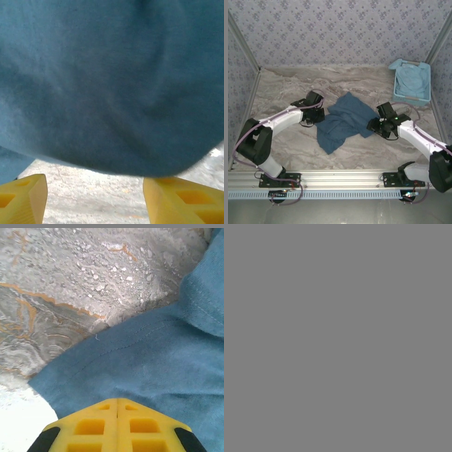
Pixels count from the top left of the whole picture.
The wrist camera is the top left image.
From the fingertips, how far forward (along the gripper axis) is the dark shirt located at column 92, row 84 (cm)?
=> 5.4 centimeters.
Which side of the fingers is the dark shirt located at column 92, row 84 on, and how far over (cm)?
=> Left 0.1 centimeters.
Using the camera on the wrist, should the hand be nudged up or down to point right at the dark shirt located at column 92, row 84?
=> Up.
